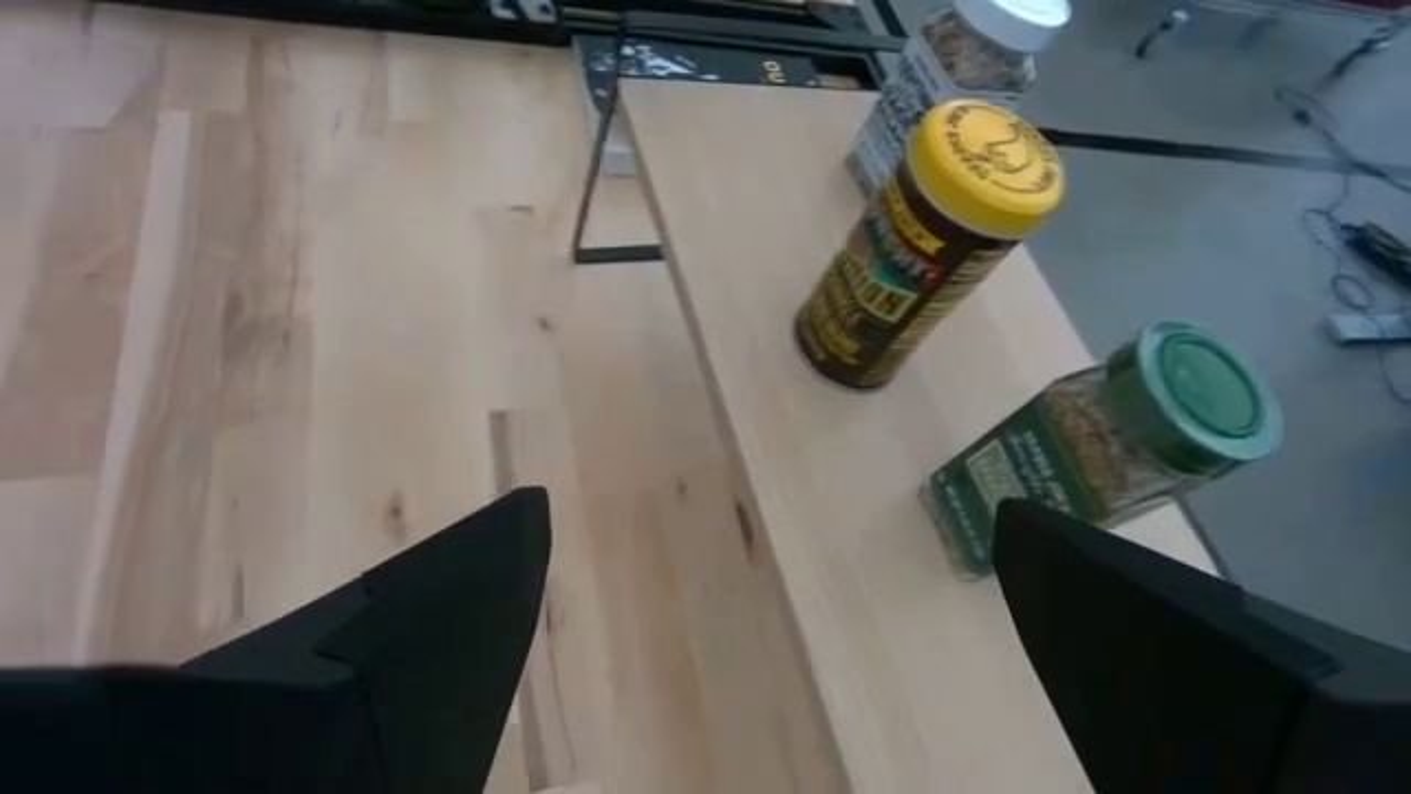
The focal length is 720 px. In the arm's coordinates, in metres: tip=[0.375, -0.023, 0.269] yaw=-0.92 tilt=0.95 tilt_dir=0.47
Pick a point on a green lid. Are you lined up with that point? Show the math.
Green lid: at (1193, 400)
Spot straight below the gripper: (592, 748)
Offset right in the image: about 0.126 m
Offset up in the image: about 0.058 m
Image right, in the arm's axes = (cos(yaw), sin(yaw)) = (cos(-0.92), sin(-0.92)) = (0.606, -0.796)
Image up, in the arm's axes = (-sin(yaw), cos(yaw)) = (0.796, 0.606)
Move = offset right * image right + offset up * image up = 0.126 * (0.606, -0.796) + 0.058 * (0.796, 0.606) = (0.123, -0.065) m
New position = tip + move = (0.375, -0.023) + (0.123, -0.065) = (0.498, -0.088) m
Distance to move = sqrt(0.123^2 + (-0.065)^2) = 0.139 m
Lined up (within 0.02 m)? 0.139 >= 0.02, so no
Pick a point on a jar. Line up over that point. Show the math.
Jar: at (1143, 426)
Spot straight below the gripper: (592, 748)
Offset right in the image: about 0.118 m
Offset up in the image: about 0.054 m
Image right, in the arm's axes = (cos(yaw), sin(yaw)) = (cos(-0.92), sin(-0.92)) = (0.606, -0.796)
Image up, in the arm's axes = (-sin(yaw), cos(yaw)) = (0.796, 0.606)
Move = offset right * image right + offset up * image up = 0.118 * (0.606, -0.796) + 0.054 * (0.796, 0.606) = (0.114, -0.061) m
New position = tip + move = (0.375, -0.023) + (0.114, -0.061) = (0.489, -0.084) m
Distance to move = sqrt(0.114^2 + (-0.061)^2) = 0.129 m
Lined up to begin with (within 0.02 m)? 0.129 >= 0.02, so no
